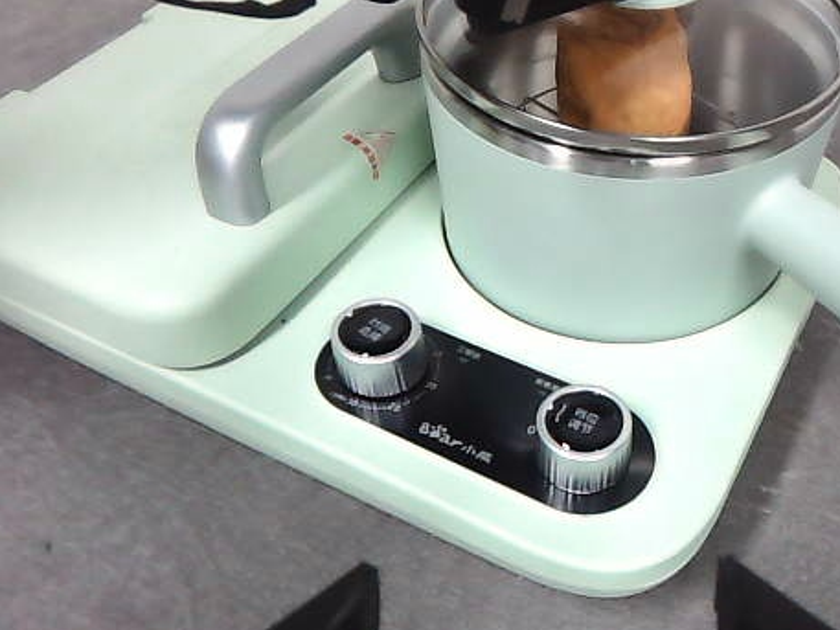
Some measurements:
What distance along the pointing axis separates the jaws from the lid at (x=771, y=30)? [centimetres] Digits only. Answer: 27
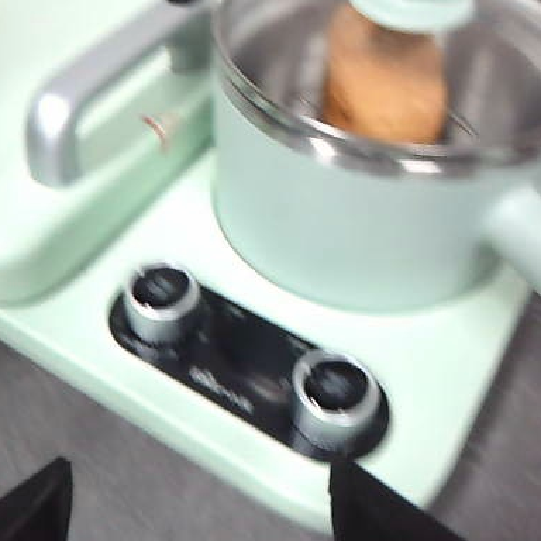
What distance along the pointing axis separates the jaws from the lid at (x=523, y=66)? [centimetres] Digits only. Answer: 22
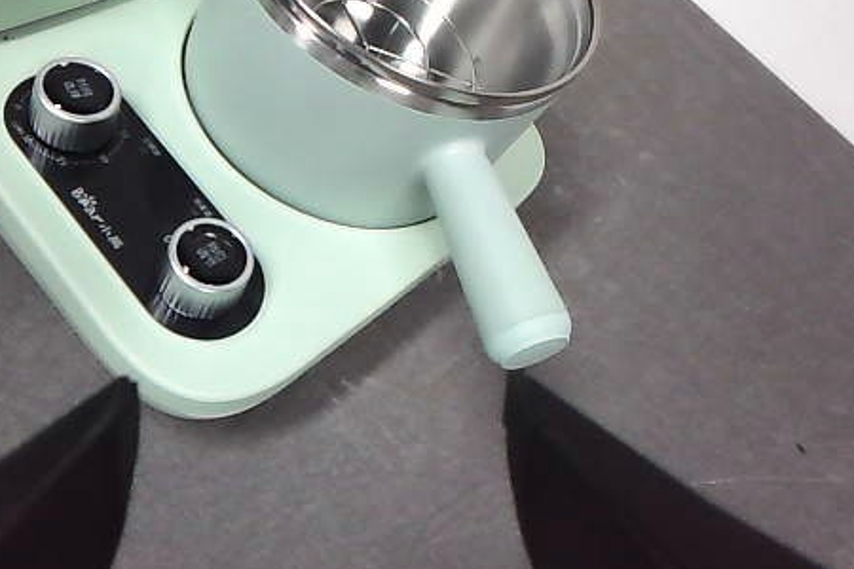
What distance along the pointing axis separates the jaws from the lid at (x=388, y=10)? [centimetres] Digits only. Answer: 31
